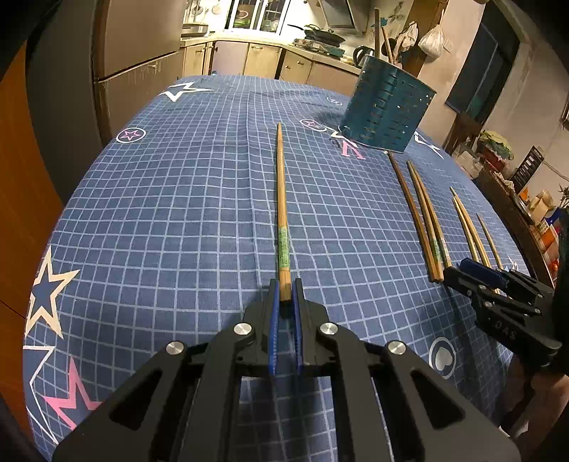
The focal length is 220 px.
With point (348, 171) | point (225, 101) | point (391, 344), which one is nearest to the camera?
point (391, 344)

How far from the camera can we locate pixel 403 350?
0.197ft

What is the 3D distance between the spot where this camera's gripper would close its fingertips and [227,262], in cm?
4.0

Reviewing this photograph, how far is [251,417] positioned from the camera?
0.079 meters

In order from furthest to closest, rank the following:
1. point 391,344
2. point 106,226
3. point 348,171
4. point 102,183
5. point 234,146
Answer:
1. point 348,171
2. point 234,146
3. point 102,183
4. point 106,226
5. point 391,344

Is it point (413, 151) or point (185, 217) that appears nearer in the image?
point (185, 217)

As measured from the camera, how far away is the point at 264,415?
8.1cm

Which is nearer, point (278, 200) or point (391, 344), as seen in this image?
point (391, 344)

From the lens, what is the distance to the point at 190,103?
0.919 feet

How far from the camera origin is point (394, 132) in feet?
0.959

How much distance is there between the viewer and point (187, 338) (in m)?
0.097

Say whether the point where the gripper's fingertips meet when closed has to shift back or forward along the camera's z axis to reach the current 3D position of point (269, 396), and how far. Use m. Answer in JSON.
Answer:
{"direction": "back", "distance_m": 0.042}

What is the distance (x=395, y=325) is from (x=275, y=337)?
9.7cm

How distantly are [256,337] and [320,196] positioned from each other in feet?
0.472

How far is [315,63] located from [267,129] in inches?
49.63

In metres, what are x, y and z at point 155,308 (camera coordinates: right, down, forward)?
(-0.074, 0.041, 0.102)

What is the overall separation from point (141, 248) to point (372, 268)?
0.543 feet

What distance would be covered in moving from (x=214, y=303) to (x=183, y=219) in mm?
67

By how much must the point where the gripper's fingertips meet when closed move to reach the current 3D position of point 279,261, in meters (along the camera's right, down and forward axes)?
(-0.004, -0.018, 0.008)

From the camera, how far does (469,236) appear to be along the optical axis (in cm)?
22.2

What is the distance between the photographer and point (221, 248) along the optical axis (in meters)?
0.137

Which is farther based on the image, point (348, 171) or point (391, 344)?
point (348, 171)

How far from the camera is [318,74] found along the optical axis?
3.674 ft

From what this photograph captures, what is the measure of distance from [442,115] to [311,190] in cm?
168.9

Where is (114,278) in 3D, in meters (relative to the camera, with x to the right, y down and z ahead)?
(-0.107, 0.027, 0.103)

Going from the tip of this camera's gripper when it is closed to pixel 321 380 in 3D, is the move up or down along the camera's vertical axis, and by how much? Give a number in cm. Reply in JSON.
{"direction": "down", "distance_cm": 4.5}

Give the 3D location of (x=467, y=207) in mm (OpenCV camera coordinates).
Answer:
(329, -51, 293)
